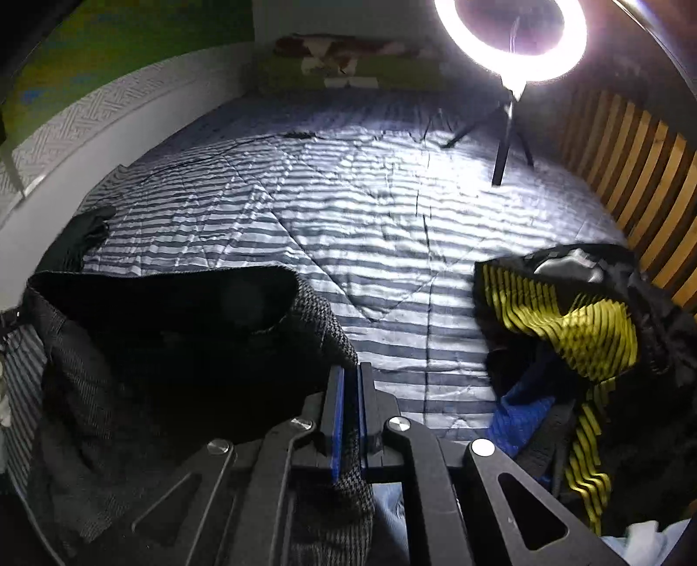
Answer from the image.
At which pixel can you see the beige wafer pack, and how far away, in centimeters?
No beige wafer pack in view, so I can't say.
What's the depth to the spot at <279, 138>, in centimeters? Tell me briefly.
Close to 49.1 centimeters.
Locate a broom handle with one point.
I don't see a broom handle.
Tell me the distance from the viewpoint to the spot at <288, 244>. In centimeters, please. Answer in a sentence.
I'd estimate 28.1 centimeters.
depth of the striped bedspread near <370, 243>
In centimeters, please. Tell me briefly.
Approximately 27.1 centimeters.
